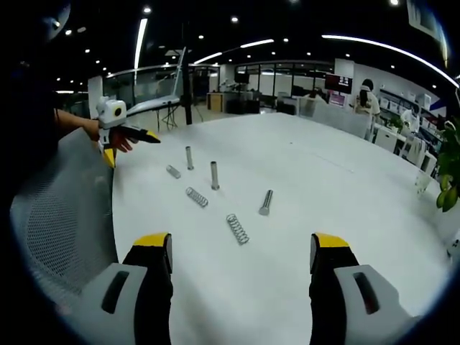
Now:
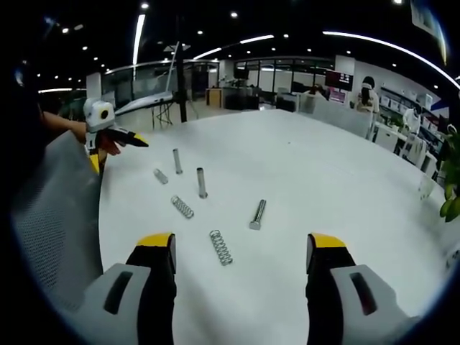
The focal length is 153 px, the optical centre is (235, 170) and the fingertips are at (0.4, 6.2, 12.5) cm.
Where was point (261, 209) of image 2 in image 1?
[269, 197]
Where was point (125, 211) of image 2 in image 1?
[139, 204]
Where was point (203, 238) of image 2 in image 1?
[218, 224]
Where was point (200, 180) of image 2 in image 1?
[213, 173]
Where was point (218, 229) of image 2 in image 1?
[234, 213]
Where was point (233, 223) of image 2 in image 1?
[245, 210]
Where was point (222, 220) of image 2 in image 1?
[235, 207]
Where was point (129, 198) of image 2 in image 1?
[142, 192]
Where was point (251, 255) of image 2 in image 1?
[261, 240]
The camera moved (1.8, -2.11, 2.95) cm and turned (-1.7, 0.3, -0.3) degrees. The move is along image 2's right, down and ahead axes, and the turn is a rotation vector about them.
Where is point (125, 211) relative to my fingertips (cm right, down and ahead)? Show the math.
In image 1: (139, 204)
Lens distortion: too large to triangulate
Depth by eye: about 22.8 cm
Right of the camera: about -21.0 cm
Down from the camera: about 7.9 cm
Offset = (right, down, depth) - fingertips = (-21.0, 7.9, 22.8) - (0.4, 6.2, 12.5) = (-21.4, 1.7, 10.3) cm
Between the fingers? no
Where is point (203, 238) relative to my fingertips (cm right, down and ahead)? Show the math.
In image 1: (218, 224)
Lens distortion: too large to triangulate
Depth by eye: about 20.1 cm
Right of the camera: about -4.7 cm
Down from the camera: about 9.9 cm
Offset = (right, down, depth) - fingertips = (-4.7, 9.9, 20.1) - (0.4, 6.2, 12.5) = (-5.1, 3.7, 7.6) cm
Between the fingers? no
